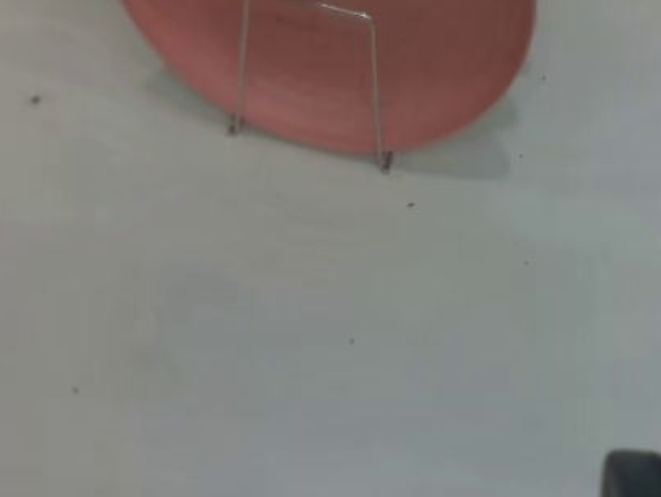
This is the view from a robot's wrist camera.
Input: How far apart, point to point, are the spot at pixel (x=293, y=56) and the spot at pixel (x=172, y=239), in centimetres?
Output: roughly 11.8 cm
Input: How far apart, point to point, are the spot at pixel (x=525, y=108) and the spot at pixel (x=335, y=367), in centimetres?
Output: roughly 19.6 cm
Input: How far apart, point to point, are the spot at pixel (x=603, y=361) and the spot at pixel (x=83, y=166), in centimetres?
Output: roughly 28.0 cm
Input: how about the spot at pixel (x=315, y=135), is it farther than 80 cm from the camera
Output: No
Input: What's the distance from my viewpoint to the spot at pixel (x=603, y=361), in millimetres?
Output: It's 473 mm away.
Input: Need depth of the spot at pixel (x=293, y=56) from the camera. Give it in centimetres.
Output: Approximately 53.0 cm.
